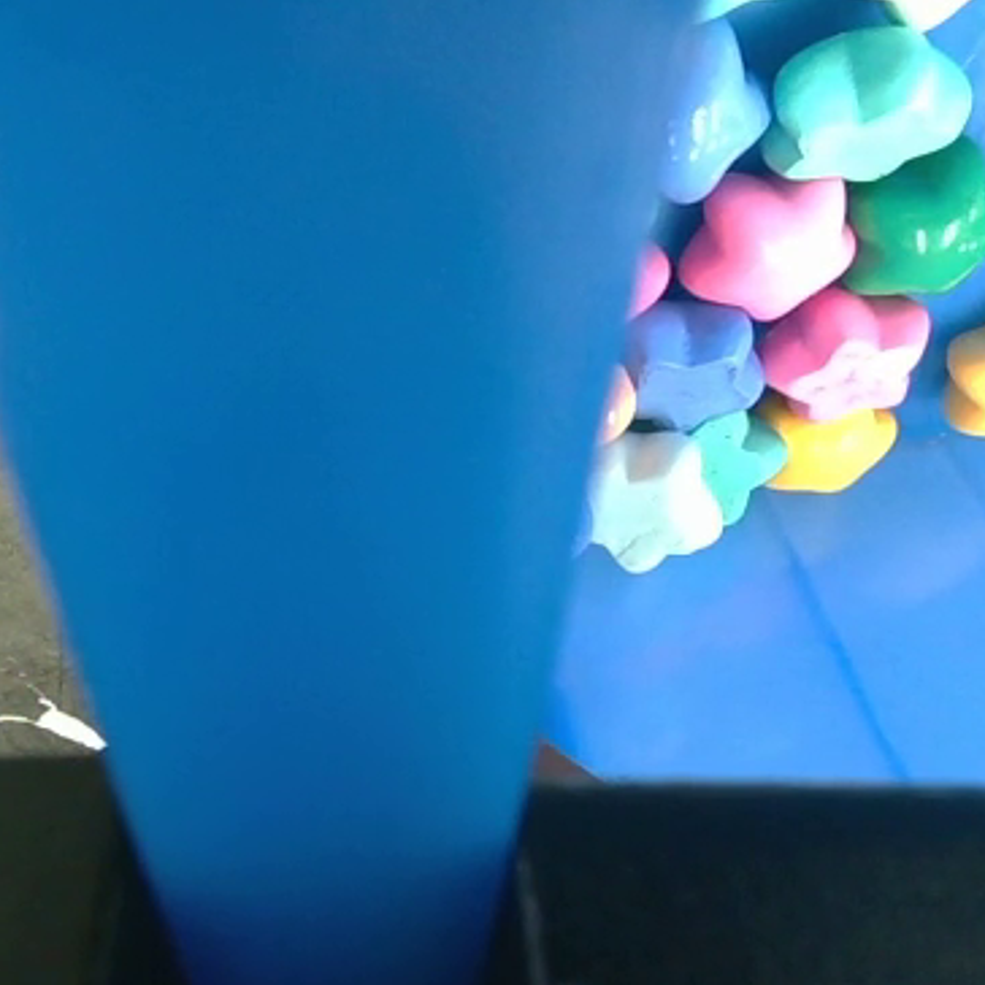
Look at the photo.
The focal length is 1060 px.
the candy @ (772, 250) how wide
2.3 cm.
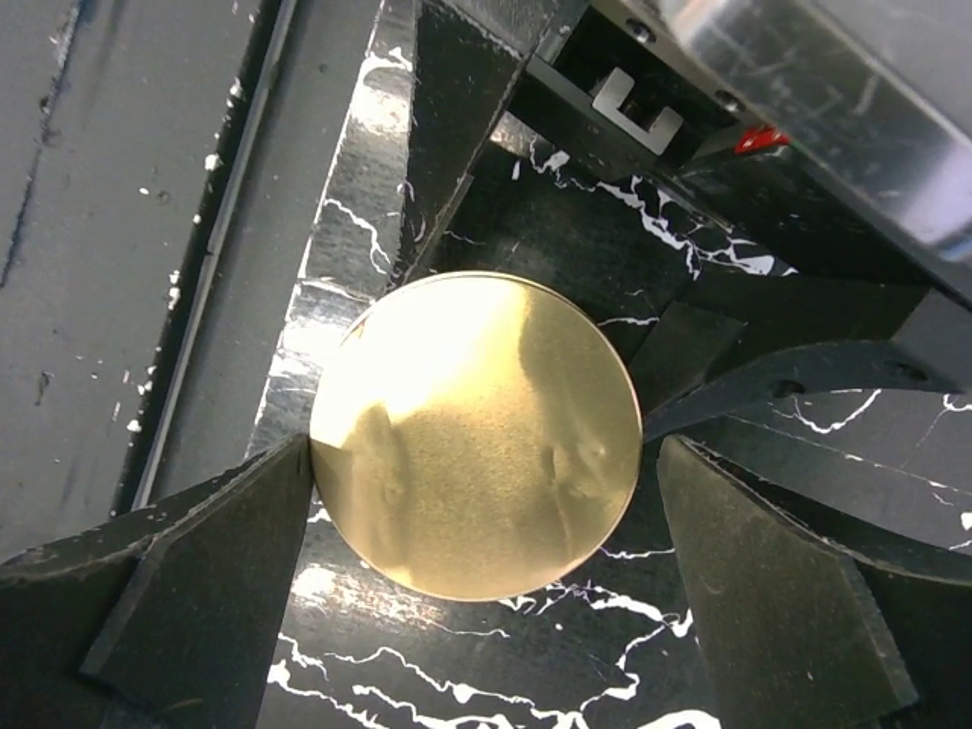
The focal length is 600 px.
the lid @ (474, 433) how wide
8.0 cm.
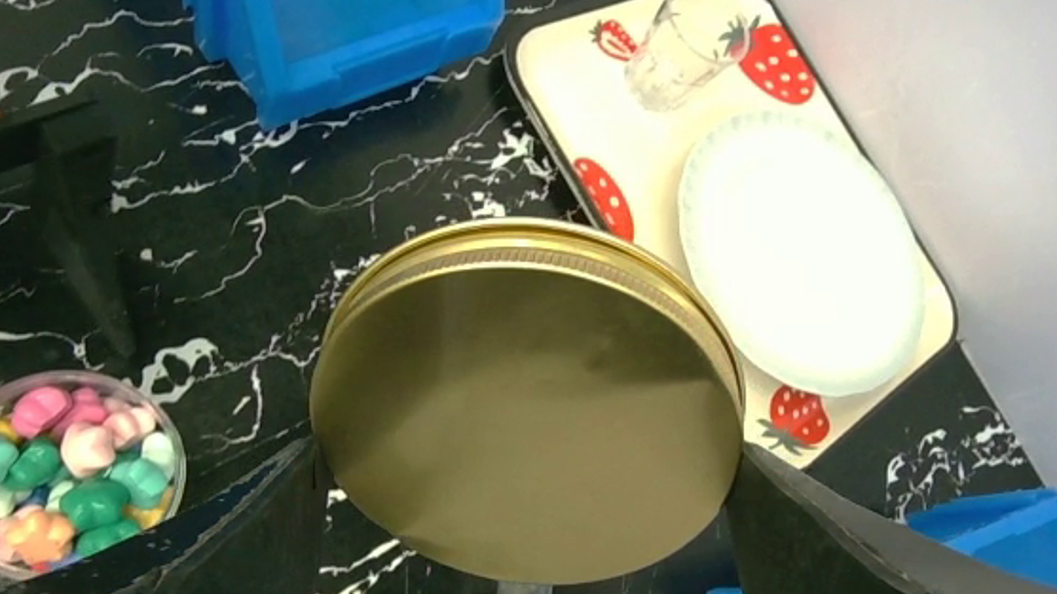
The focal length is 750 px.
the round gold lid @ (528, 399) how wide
7.7 cm.
